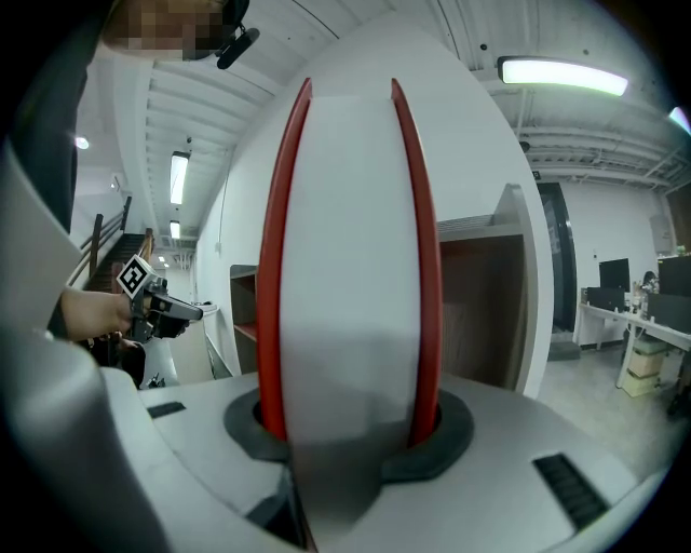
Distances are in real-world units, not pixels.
direct distance pixel (255, 171)–pixel (430, 348):
132.4 centimetres.
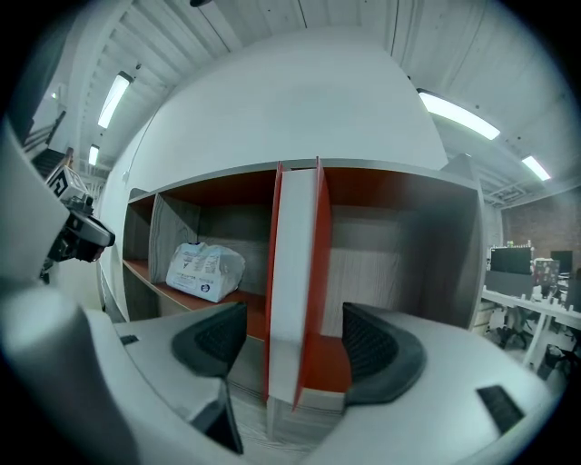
direct distance the book seen at (295, 273)–pixel (329, 162):
11.8 centimetres.
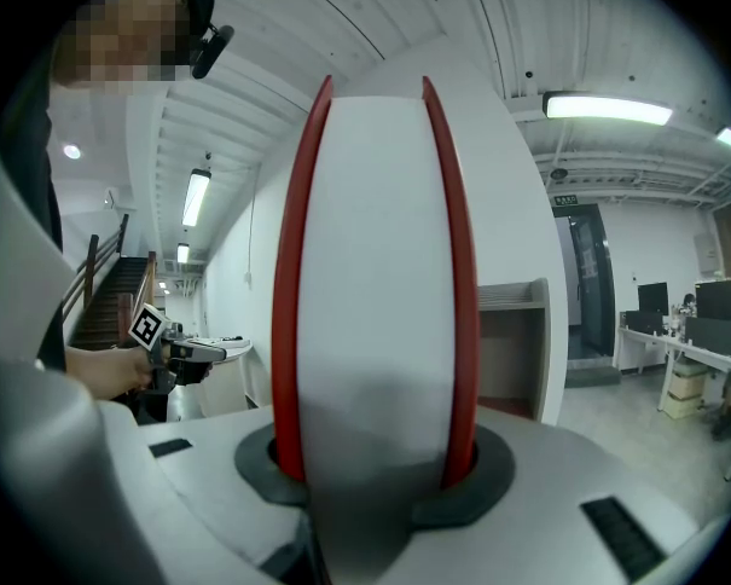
direct distance pixel (214, 326)–the red hardcover book seen at (377, 291):
371.6 centimetres.
